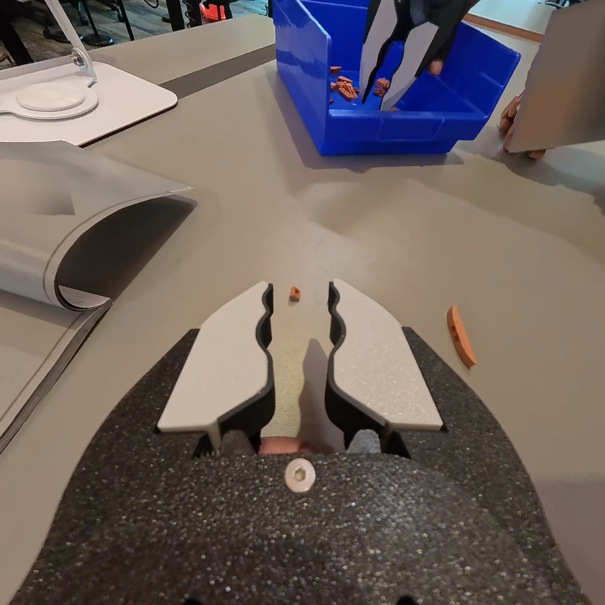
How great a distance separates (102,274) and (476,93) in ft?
1.44

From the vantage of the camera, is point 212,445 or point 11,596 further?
point 11,596

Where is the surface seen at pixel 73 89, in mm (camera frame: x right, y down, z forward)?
(-264, -245, 293)

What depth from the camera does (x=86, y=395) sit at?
14.5 cm

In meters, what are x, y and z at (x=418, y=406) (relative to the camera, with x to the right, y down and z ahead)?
(0.031, 0.027, 0.067)

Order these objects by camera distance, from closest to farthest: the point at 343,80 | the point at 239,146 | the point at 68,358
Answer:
1. the point at 68,358
2. the point at 239,146
3. the point at 343,80

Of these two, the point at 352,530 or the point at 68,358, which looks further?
the point at 68,358

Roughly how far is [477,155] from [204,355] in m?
0.45

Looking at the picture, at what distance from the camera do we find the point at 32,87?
0.28 m

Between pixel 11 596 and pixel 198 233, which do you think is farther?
pixel 198 233

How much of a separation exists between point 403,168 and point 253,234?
21.8 centimetres

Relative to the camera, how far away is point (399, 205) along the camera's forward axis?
0.899 feet

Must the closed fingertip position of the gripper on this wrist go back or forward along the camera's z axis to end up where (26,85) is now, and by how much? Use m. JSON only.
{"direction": "forward", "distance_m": 0.150}

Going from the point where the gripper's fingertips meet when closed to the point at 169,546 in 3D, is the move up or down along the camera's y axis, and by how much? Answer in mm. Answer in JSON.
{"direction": "down", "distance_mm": 49}

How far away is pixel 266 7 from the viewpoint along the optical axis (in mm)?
3598

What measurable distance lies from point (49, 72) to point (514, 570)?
0.56m

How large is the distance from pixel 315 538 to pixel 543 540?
1.58 inches

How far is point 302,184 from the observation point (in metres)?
0.27

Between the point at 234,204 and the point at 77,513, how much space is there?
23.9 cm

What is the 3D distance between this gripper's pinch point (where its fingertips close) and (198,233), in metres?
0.13

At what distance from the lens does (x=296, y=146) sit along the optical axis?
31.1cm

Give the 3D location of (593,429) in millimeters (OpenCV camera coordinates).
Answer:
(195, 85, 170)

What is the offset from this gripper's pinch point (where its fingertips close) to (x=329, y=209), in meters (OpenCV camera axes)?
(0.028, -0.085, 0.113)

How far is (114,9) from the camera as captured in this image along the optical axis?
2824 mm

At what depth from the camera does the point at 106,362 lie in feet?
0.51

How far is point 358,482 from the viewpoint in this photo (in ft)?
0.16

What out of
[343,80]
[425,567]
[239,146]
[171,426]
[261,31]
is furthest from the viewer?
[261,31]
